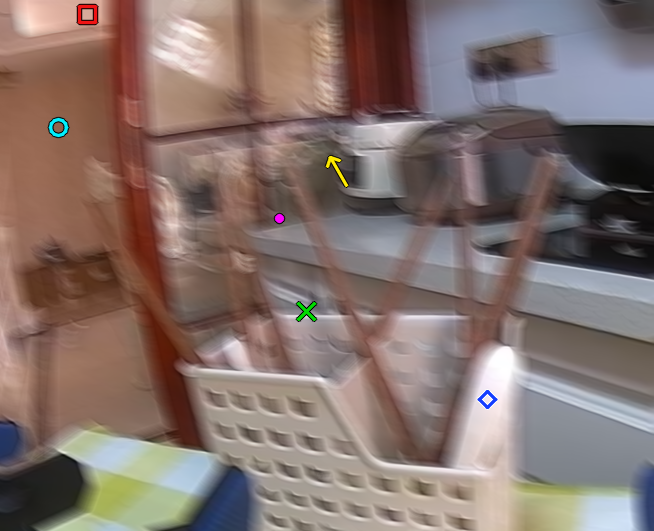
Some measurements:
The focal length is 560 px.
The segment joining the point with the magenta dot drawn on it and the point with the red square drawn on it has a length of 387 cm.
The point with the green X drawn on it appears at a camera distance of 114 cm.
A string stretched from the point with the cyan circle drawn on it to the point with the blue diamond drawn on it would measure 583 cm.
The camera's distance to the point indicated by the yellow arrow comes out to 166 cm.
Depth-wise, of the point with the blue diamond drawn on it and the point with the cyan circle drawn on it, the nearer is the point with the blue diamond drawn on it.
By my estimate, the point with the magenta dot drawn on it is 159 cm from the camera.
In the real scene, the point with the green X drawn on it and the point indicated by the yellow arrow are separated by 66 cm, point to point.
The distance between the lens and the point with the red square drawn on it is 418 cm.
